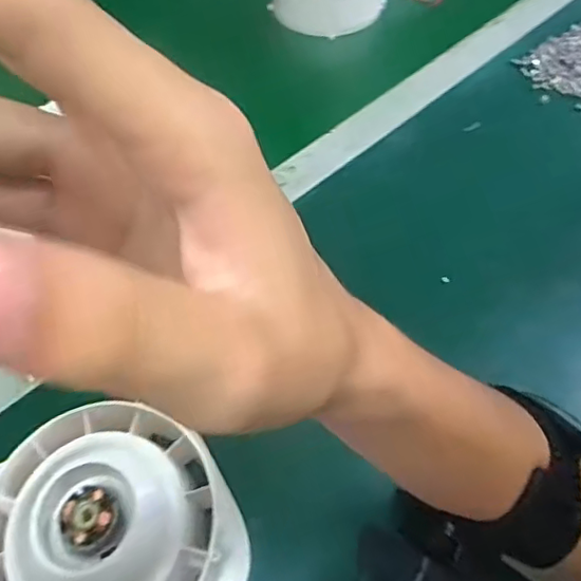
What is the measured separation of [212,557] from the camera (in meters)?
0.334

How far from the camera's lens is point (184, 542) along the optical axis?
339mm

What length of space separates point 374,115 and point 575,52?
0.222 m

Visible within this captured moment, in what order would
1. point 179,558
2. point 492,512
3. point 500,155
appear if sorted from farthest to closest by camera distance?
point 500,155
point 179,558
point 492,512

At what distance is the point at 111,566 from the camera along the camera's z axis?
0.322m

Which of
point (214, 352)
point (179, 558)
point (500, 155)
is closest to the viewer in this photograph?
point (214, 352)

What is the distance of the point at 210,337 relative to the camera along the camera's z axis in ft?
0.348

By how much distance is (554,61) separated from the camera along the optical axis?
59.0 cm

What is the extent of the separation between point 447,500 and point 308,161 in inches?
13.75

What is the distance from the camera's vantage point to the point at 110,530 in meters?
0.325

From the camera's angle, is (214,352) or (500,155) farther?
(500,155)

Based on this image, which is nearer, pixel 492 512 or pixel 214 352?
pixel 214 352

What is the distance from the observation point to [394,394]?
178 mm

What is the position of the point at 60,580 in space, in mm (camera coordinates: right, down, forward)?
(-112, 137, 315)

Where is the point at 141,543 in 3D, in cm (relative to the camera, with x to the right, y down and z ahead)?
(-7.7, 12.5, 32.9)

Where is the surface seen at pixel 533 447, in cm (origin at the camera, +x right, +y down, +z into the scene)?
(9.2, 5.7, 24.7)

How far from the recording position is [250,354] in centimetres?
11.4

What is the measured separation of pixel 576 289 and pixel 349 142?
228 millimetres

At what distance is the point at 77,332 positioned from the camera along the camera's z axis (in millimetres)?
85

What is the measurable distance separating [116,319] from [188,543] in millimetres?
284

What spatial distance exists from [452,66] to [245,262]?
0.548 metres

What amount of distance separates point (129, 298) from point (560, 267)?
50.3 centimetres
